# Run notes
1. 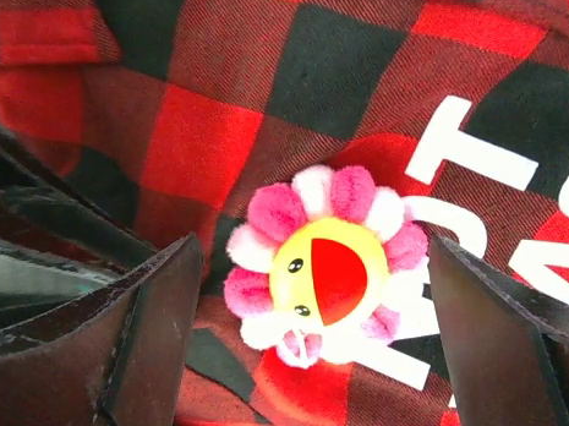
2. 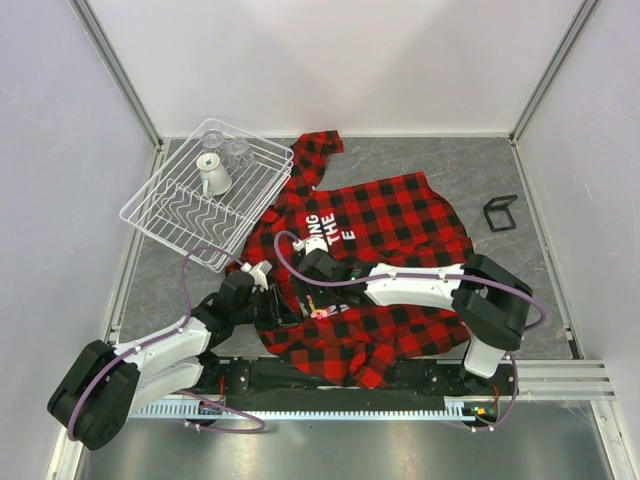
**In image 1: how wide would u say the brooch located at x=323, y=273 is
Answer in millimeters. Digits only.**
66

